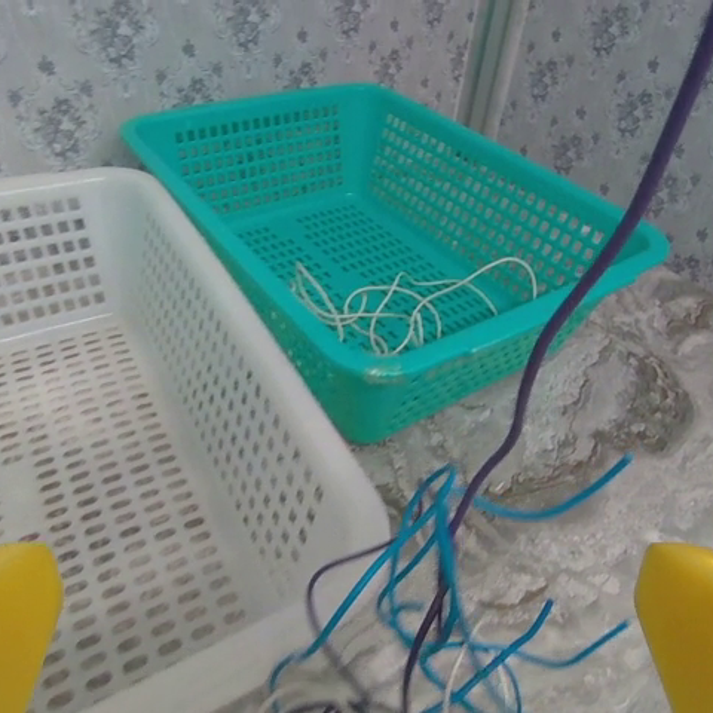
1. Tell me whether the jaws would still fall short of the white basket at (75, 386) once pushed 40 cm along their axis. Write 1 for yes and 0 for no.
0
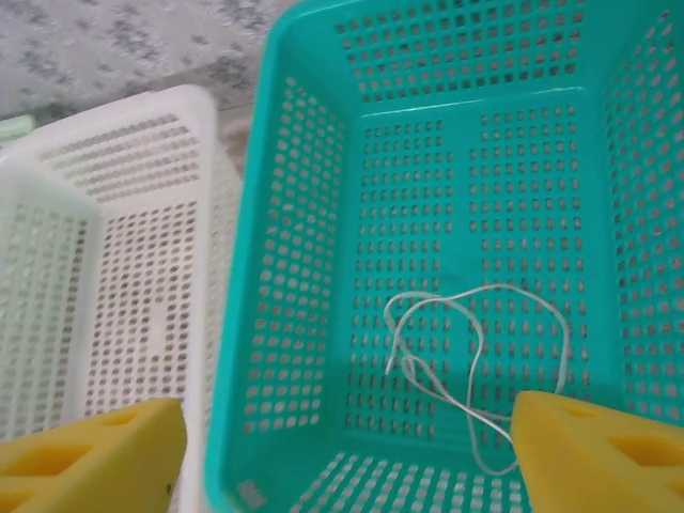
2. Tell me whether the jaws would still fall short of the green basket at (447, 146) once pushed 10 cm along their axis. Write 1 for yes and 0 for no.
1
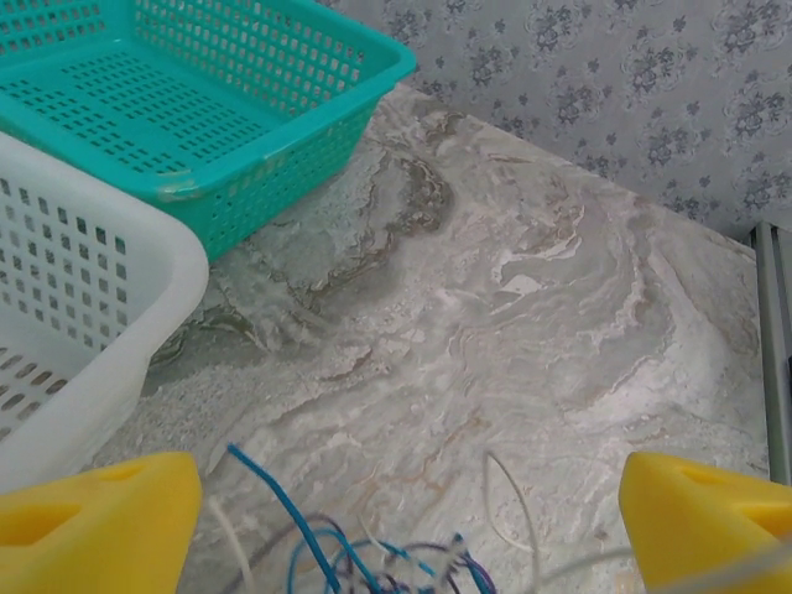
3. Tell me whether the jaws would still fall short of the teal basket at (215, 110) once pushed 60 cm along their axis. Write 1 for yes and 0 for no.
0
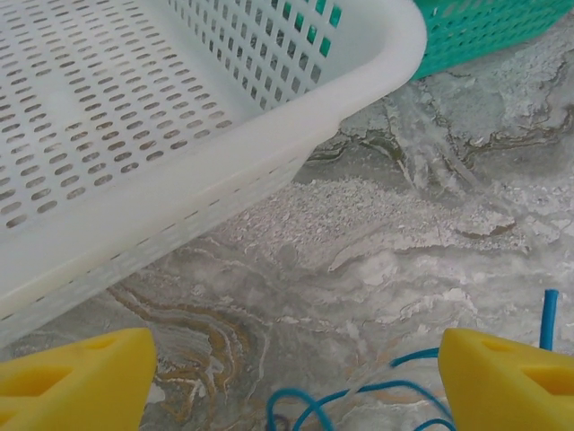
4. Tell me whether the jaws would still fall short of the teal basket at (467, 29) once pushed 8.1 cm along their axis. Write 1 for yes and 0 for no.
1
